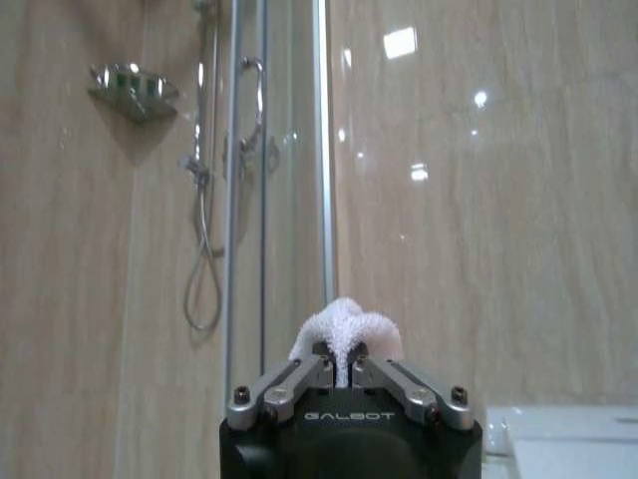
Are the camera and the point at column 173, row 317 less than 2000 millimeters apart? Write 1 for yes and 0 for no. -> 1
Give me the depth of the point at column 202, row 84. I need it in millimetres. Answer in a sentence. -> The distance from the camera to the point at column 202, row 84 is 1275 millimeters.
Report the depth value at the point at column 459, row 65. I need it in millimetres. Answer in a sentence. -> From where the picture was taken, the point at column 459, row 65 is about 968 millimeters away.
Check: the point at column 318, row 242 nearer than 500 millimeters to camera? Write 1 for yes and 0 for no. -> 0
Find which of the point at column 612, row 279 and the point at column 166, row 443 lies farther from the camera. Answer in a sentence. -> In this photo, of the point at column 612, row 279 and the point at column 166, row 443, the more distant one is the point at column 166, row 443.
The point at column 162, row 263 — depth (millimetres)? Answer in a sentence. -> The distance between the lens and the point at column 162, row 263 is 1216 millimeters.
